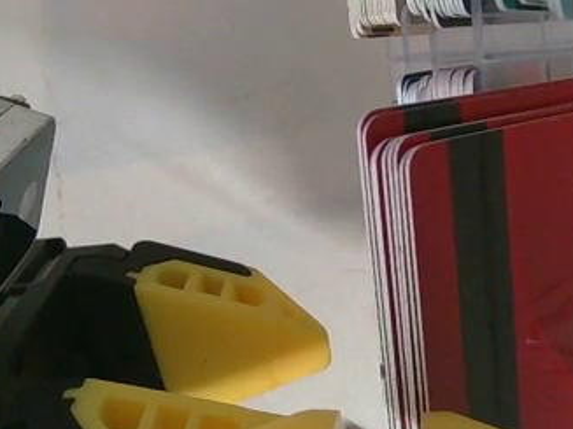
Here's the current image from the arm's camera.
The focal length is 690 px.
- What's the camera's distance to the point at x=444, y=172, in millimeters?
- 89 millimeters
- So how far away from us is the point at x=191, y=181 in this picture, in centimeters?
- 34.9 centimeters
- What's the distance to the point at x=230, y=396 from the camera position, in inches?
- 9.0 inches
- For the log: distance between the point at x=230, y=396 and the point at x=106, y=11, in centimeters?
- 23.4 centimeters
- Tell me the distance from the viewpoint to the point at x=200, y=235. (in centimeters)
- 35.5 centimeters
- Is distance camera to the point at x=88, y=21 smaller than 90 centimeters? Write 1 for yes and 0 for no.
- 1
